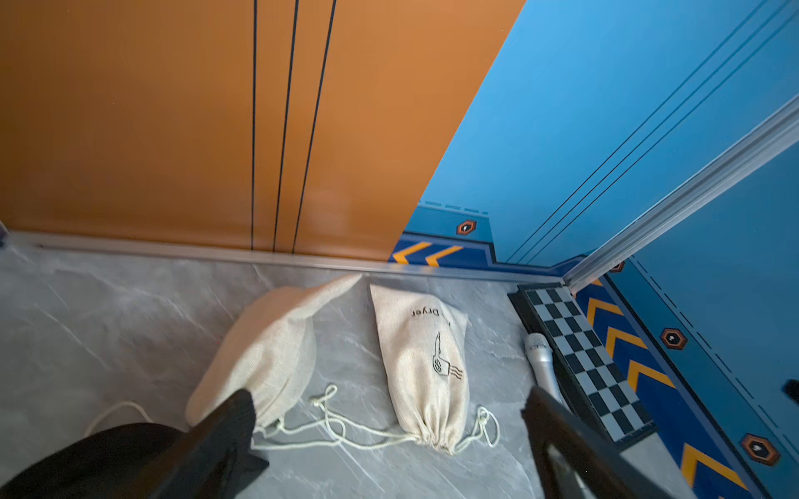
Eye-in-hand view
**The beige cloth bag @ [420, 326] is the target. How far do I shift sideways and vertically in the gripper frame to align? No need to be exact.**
Right by 46 mm, then down by 221 mm.

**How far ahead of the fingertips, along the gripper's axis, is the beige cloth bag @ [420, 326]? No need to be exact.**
280 mm.

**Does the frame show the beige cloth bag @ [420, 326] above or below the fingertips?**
Above.

